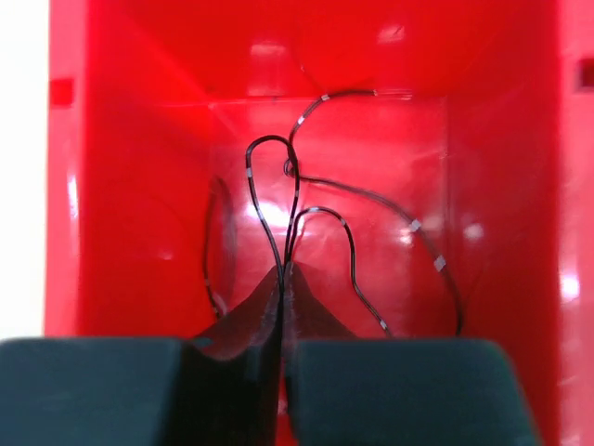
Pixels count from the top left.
How far away from the viewer does pixel (429, 56) sit?
a. 453 mm
b. 228 mm
c. 115 mm
d. 902 mm
c
From this vantage point, how far off is pixel (74, 139)?
a. 23 mm
b. 152 mm
c. 44 mm
d. 82 mm
d
Along the viewing direction, how far away is pixel (357, 32)?
a. 30 mm
b. 17 mm
c. 99 mm
d. 55 mm
c
is pixel (62, 238) nearer to camera compared to pixel (342, 111)
a. Yes
b. No
a
How much distance separates the camera from pixel (121, 293)?
a. 94 mm
b. 49 mm
c. 180 mm
d. 345 mm
a
